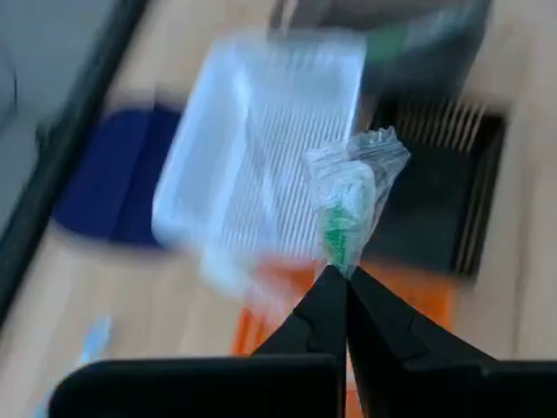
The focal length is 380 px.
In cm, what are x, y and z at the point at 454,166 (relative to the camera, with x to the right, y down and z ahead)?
(16.5, -4.0, 34.1)

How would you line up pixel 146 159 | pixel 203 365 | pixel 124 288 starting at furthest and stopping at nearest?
1. pixel 146 159
2. pixel 124 288
3. pixel 203 365

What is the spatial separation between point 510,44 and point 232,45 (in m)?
0.283

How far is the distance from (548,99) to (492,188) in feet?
0.471

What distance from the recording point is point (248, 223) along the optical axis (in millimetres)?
377

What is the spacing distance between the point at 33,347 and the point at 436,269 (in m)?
0.406

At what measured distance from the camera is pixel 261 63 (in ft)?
1.214

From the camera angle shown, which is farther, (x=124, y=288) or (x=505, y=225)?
(x=124, y=288)

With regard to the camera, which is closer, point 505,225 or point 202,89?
point 505,225

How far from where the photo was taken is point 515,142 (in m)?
0.335

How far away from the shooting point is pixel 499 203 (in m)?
0.320

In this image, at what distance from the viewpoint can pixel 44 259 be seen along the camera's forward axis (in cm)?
43.4

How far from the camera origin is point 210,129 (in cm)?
36.7

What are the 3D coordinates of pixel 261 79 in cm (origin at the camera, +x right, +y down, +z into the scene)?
(-1.7, -13.4, 39.2)

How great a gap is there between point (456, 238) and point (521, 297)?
0.069 m

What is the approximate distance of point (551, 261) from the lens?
292 mm

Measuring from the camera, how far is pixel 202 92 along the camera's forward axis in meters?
0.351

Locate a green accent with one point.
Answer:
[335, 242]
